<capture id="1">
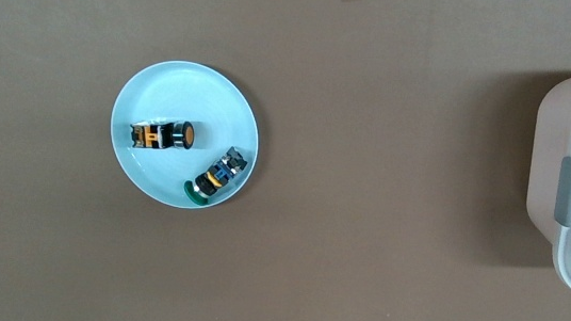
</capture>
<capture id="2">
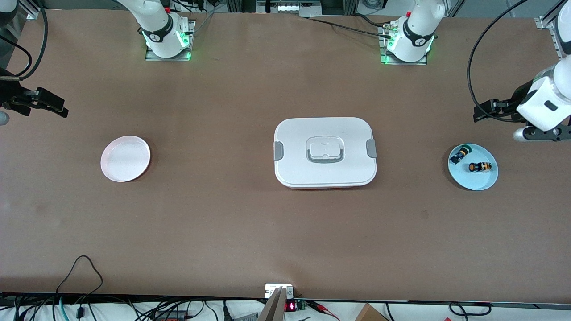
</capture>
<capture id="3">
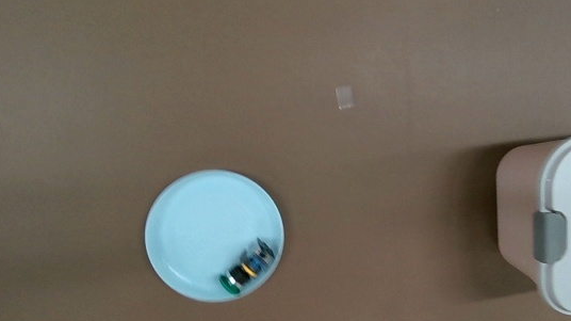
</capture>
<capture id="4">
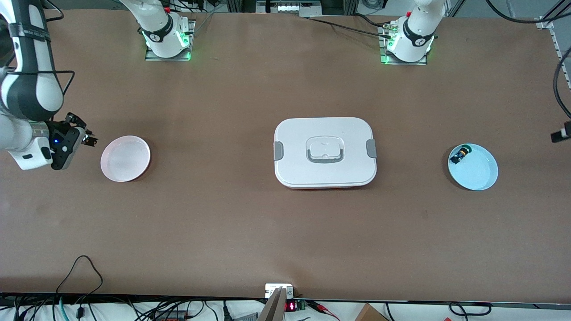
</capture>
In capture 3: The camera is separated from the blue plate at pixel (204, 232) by 58 cm.
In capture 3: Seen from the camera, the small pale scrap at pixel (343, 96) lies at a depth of 59 cm.
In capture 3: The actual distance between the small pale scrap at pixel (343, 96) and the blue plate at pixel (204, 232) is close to 27 cm.
